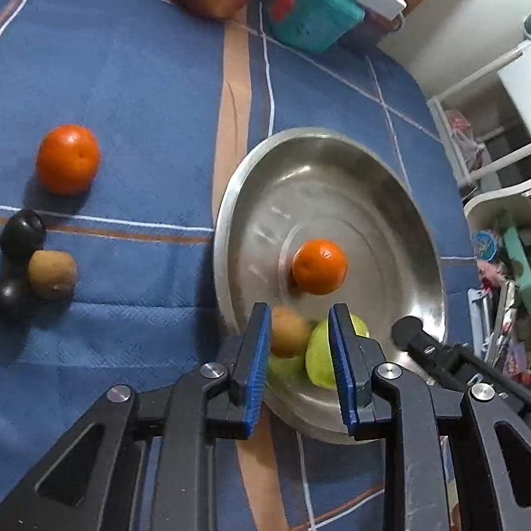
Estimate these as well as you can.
Which one is closer to the lens, the large round orange near (68, 160) or the smaller orange near (320, 263), in this image?
The large round orange.
